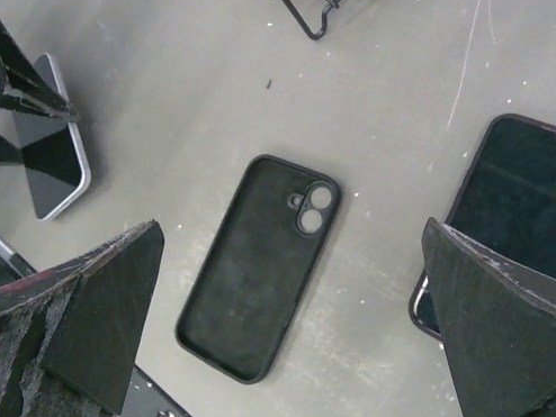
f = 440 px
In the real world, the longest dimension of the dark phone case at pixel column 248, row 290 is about 15.3 cm.
